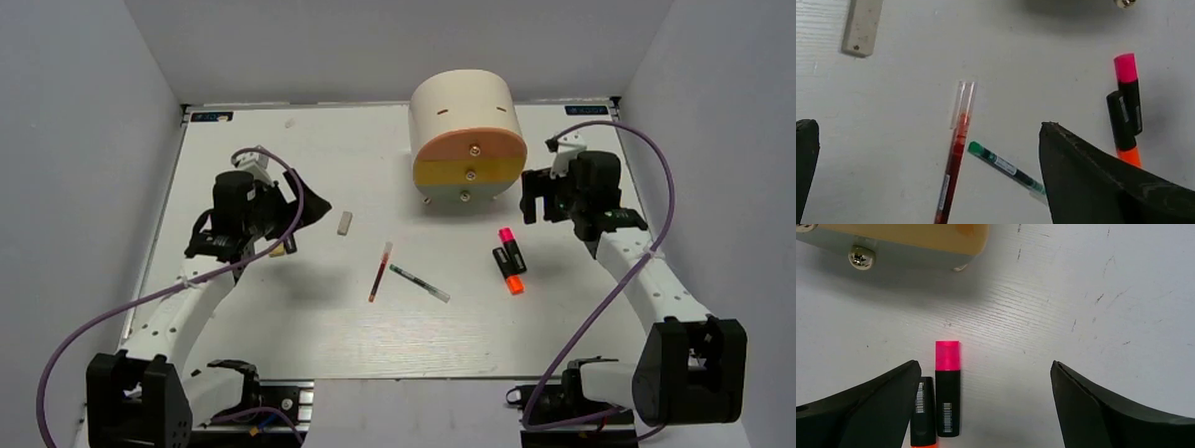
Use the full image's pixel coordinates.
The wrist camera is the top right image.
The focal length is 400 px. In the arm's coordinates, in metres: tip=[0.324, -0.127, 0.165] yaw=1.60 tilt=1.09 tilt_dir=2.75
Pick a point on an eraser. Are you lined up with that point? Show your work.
Eraser: pixel (863, 17)
Spot straight below the gripper: (799, 120)
Gap right in the image ≈ 0.040 m
Gap up in the image ≈ 0.073 m
Image right, in the arm's axes = (cos(yaw), sin(yaw)) = (cos(1.60), sin(1.60)) = (-0.029, 1.000)
Image up, in the arm's axes = (-sin(yaw), cos(yaw)) = (-1.000, -0.029)
Move = gap right · image right + gap up · image up = 0.040 · (-0.029, 1.000) + 0.073 · (-1.000, -0.029) = (-0.074, 0.038) m
Goal = tip + move = (0.324, -0.127) + (-0.074, 0.038) = (0.250, -0.089) m
Length of the move = √((-0.074)² + 0.038²) = 0.083 m
Lined up (within 0.02 m)? 0.083 ≥ 0.02, so no
